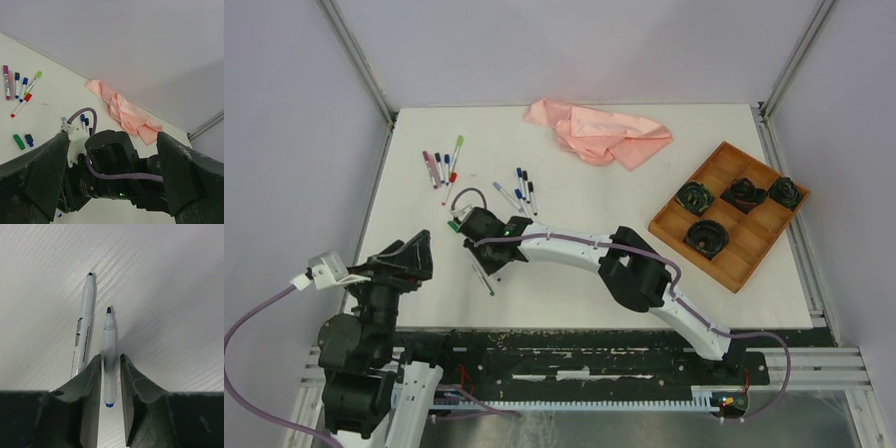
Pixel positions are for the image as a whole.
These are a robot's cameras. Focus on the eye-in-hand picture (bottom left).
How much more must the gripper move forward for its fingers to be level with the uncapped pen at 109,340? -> The uncapped pen at 109,340: 0.7 centimetres.
